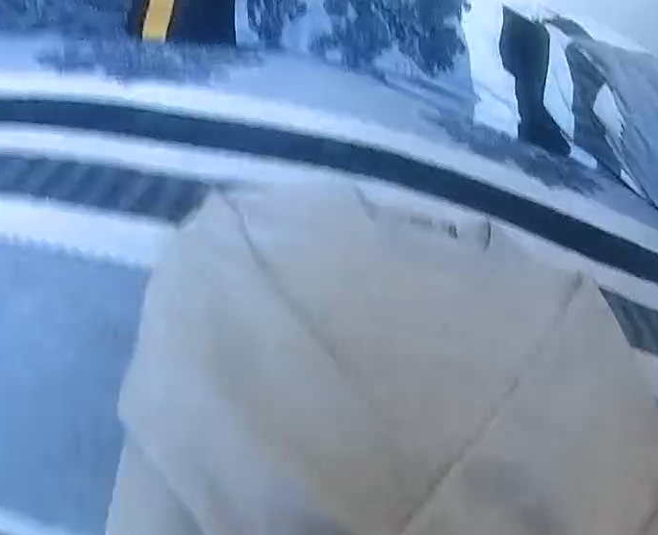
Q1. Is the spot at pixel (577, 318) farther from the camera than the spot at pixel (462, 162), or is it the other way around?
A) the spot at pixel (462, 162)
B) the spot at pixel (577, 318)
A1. A)

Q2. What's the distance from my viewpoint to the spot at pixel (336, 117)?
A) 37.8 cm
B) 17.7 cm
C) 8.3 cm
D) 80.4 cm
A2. D)

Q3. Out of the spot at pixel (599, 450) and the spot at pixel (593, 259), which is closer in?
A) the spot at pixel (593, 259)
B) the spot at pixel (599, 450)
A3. B)

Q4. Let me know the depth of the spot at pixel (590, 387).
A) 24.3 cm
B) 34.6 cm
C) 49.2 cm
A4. C)

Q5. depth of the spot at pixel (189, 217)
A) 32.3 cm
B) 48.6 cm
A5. B)

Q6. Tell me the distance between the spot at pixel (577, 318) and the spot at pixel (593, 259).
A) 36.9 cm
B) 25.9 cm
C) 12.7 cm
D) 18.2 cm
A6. D)

